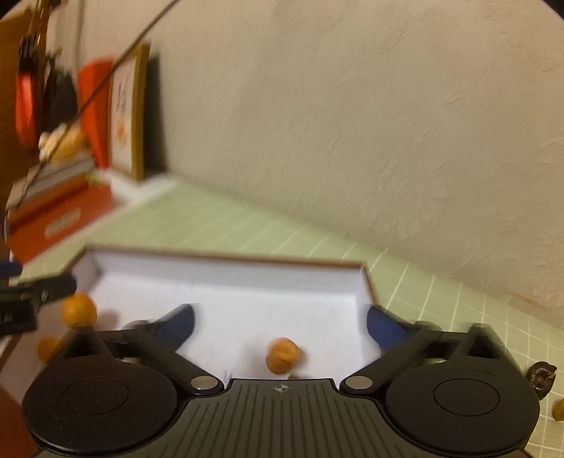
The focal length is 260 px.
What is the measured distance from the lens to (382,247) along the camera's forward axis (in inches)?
13.53

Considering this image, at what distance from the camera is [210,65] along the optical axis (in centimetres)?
38.1

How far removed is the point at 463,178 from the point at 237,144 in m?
0.35

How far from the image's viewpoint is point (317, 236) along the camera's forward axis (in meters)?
0.35

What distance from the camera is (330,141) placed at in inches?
12.82

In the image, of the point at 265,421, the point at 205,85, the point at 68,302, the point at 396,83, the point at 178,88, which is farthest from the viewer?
the point at 178,88

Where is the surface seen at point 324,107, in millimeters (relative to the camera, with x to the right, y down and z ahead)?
(62, -176, 307)

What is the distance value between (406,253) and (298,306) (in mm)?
174

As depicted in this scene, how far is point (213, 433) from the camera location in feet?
0.13

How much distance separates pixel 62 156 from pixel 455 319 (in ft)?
3.46

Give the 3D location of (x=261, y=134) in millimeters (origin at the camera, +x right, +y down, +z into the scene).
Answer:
(-23, -170, 390)

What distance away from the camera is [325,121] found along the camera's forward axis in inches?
12.45

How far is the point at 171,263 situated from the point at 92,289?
0.12 metres

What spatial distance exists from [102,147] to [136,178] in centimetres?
27.4

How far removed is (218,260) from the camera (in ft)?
0.84

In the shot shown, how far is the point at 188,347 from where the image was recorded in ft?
0.69

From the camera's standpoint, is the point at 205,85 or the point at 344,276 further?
the point at 205,85

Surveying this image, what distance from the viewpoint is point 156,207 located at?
0.43 meters

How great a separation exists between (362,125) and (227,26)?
28.6cm

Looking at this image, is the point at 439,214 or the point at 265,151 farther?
the point at 265,151

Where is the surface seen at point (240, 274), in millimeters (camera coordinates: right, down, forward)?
(-36, 31, 260)

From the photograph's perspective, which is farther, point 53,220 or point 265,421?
point 53,220

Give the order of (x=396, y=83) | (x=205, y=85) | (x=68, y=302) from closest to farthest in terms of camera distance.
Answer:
(x=68, y=302), (x=396, y=83), (x=205, y=85)
